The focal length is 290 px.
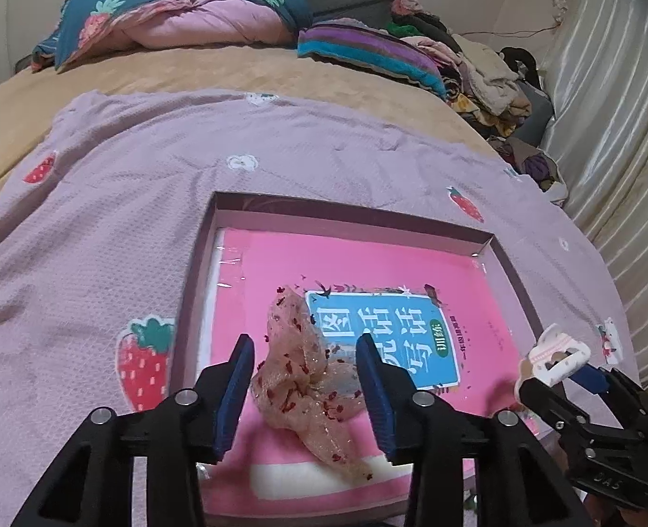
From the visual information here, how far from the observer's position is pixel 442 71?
47.47 inches

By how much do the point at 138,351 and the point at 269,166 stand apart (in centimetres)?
23.1

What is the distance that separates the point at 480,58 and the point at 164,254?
6.376 feet

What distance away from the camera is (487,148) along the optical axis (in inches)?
27.05

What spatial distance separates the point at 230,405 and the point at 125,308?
5.54 inches

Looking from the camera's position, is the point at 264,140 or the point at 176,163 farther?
the point at 264,140

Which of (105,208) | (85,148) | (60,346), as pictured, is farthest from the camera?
(85,148)

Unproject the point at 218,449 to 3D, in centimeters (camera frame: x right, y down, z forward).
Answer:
(-2.6, 4.6, 5.9)

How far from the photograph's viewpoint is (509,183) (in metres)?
0.531

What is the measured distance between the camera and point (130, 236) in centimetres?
19.8

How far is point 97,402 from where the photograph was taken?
12.4cm

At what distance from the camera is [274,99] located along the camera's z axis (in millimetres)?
432

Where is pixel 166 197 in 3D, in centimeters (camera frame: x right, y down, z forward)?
(-14.2, -6.2, 23.5)

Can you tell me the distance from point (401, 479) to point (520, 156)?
167.1 centimetres

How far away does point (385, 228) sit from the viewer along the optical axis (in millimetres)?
275

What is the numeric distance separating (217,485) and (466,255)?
1.061 ft

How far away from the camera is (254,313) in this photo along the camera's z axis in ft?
0.658

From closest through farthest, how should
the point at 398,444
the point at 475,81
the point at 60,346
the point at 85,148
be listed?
the point at 398,444, the point at 60,346, the point at 85,148, the point at 475,81

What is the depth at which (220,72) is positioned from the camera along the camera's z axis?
21.97 inches

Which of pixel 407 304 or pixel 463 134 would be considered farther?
pixel 463 134

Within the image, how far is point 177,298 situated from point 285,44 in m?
1.149

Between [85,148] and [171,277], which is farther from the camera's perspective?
[85,148]

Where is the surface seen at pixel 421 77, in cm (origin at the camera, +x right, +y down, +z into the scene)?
(38.5, -70.8, 91.7)
